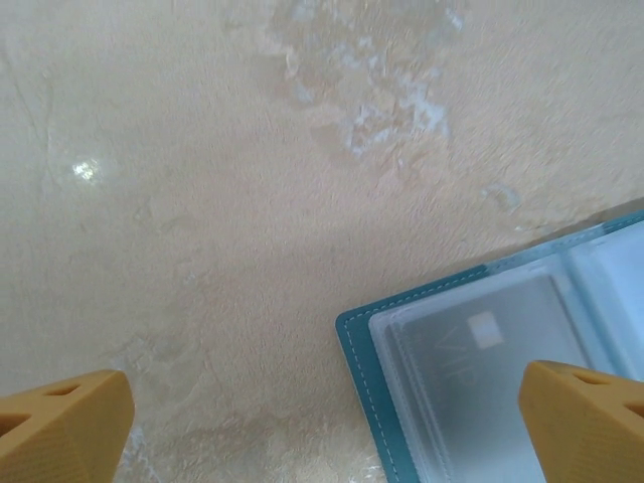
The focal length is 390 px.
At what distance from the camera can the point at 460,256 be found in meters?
0.147

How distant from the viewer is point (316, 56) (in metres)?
0.167

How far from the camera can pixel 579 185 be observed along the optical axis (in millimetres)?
145

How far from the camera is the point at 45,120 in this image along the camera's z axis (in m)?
0.179

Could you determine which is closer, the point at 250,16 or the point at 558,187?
the point at 558,187

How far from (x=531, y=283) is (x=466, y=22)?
0.110 meters

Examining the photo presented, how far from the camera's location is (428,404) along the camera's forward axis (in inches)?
5.10

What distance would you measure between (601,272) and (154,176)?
17.3 centimetres

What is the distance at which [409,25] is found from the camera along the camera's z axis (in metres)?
0.164

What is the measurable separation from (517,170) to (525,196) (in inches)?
0.42

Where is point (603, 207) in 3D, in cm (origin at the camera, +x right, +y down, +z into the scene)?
(10.5, -1.1, 14.3)

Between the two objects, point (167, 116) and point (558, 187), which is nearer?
point (558, 187)

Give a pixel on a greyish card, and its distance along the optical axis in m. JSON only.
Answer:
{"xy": [478, 352], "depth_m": 0.128}

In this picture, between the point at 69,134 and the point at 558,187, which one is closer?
the point at 558,187

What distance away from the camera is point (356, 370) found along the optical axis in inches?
5.52

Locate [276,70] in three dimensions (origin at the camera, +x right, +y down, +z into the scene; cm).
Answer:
(-1.8, -7.2, 16.8)

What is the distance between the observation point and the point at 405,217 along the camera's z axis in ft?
0.497

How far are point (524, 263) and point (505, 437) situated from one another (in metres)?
0.058
